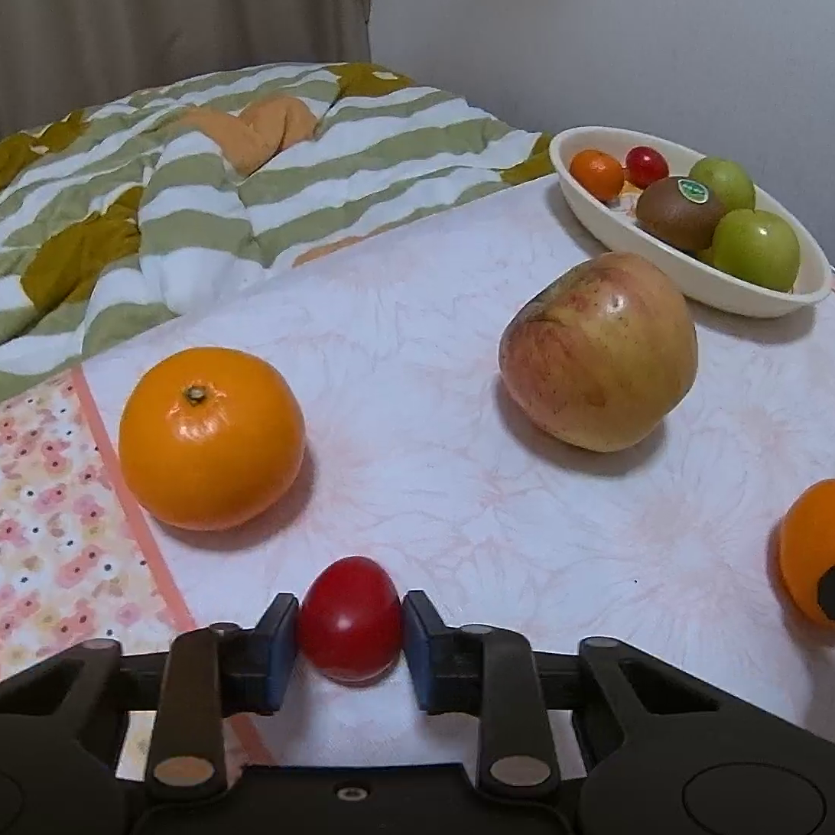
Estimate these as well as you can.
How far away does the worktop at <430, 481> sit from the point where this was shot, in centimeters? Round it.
I'd say 20 centimeters.

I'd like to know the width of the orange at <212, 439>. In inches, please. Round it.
The orange at <212, 439>: about 2 inches.

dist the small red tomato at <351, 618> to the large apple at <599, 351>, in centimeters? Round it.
11 centimeters

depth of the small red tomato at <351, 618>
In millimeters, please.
About 142 millimeters.

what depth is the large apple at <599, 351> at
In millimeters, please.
Around 158 millimeters.

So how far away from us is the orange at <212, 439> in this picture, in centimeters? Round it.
I'd say 16 centimeters.

